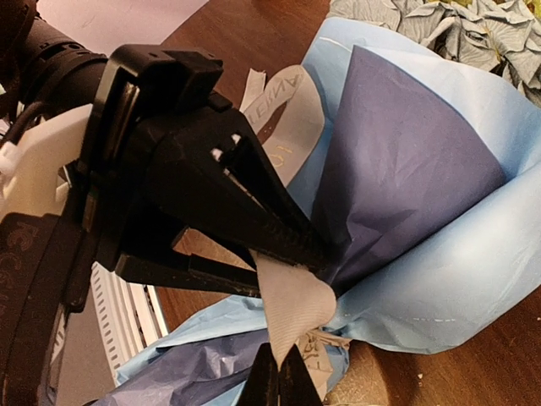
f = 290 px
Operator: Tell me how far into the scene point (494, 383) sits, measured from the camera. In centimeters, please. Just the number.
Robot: 12.1
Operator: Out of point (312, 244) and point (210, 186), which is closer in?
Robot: point (210, 186)
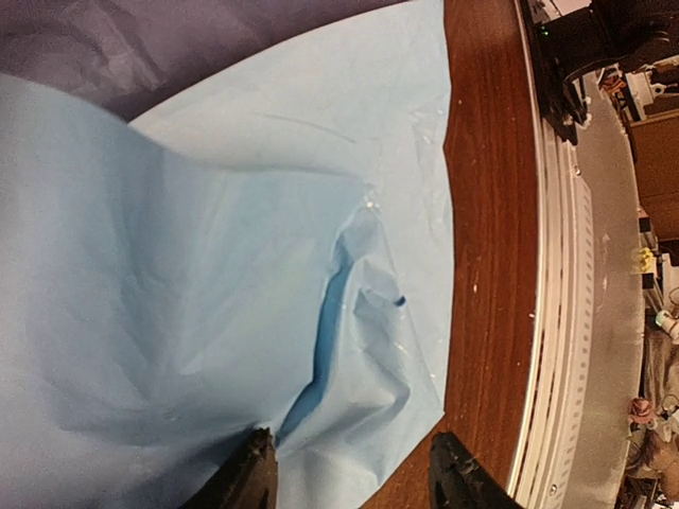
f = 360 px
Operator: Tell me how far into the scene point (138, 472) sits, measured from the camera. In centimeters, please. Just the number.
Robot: 7.1
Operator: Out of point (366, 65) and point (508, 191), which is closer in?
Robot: point (366, 65)
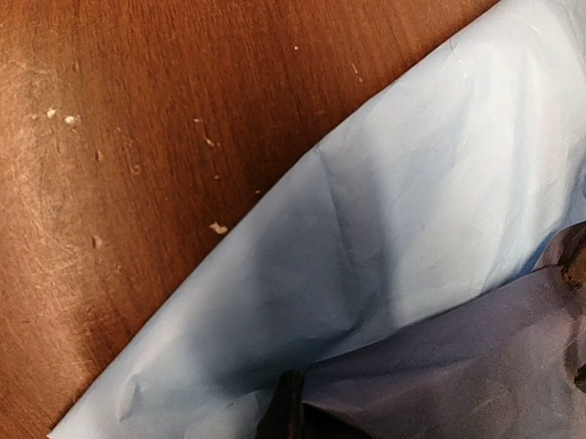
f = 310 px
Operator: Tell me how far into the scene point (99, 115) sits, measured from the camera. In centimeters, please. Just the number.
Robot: 6.6
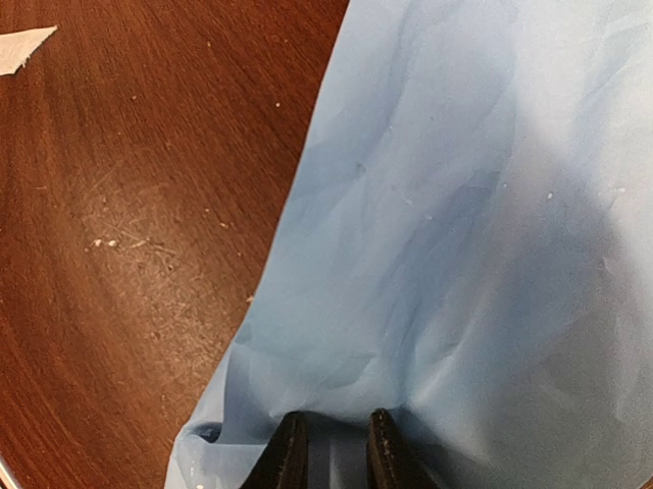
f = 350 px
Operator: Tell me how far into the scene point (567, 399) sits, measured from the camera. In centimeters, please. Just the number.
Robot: 8.7
